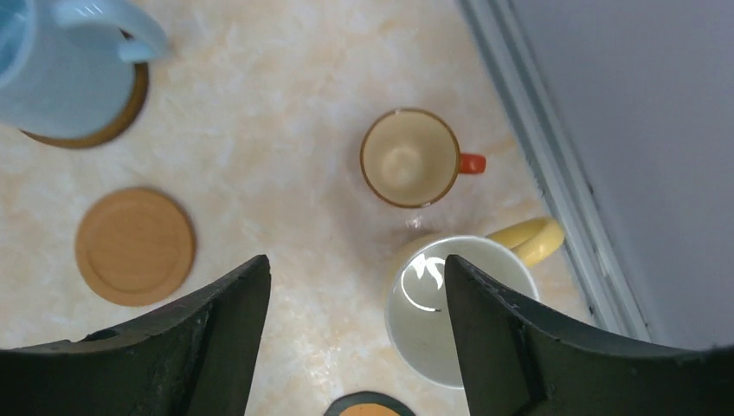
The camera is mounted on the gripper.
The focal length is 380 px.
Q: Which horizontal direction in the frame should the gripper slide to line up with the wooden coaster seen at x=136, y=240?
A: left
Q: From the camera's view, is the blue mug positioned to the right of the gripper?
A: no
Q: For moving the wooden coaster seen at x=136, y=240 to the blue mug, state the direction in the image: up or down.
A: up
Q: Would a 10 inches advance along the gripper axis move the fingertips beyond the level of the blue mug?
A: yes
